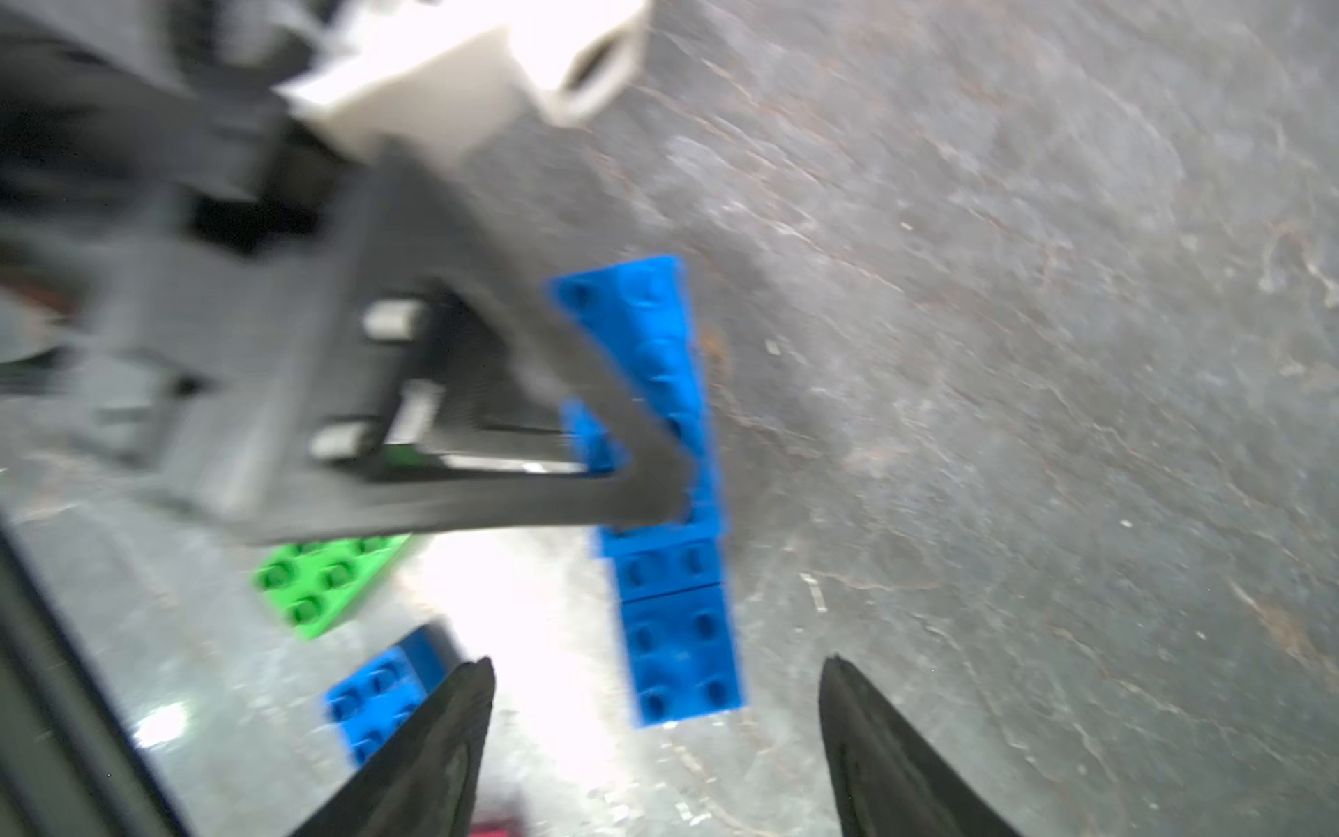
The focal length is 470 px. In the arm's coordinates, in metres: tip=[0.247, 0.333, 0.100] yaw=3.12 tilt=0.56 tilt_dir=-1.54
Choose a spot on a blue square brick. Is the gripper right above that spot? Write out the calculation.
Blue square brick: pixel (676, 629)
Spot straight below the gripper: (662, 641)
Offset right in the image: about 0.003 m
Offset up in the image: about 0.003 m
Image right, in the arm's axes = (cos(yaw), sin(yaw)) = (cos(3.12), sin(3.12)) = (-1.000, 0.022)
Image up, in the arm's axes = (-sin(yaw), cos(yaw)) = (-0.022, -1.000)
Move = offset right * image right + offset up * image up = 0.003 * (-1.000, 0.022) + 0.003 * (-0.022, -1.000) = (-0.003, -0.003) m
New position = tip + move = (0.247, 0.333) + (-0.003, -0.003) = (0.244, 0.330) m
Distance to move = sqrt((-0.003)^2 + (-0.003)^2) = 0.004 m
Lined up (within 0.02 m)? 0.004 < 0.02, so yes
